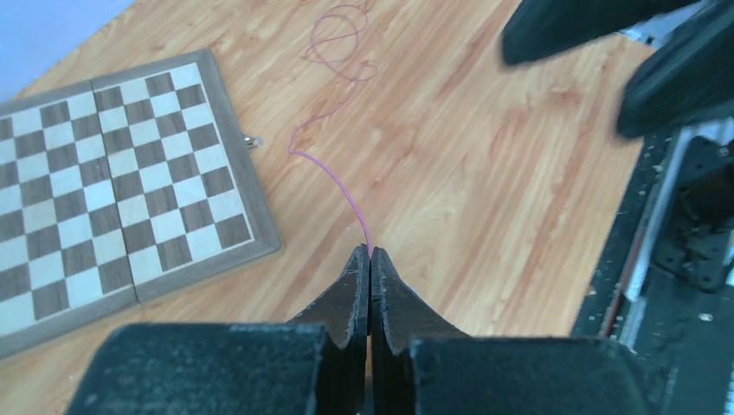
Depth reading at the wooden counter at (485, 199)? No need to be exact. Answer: 17 inches
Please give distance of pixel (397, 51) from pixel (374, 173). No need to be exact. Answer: 8 inches
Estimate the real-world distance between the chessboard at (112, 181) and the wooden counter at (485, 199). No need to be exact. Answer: 16 inches
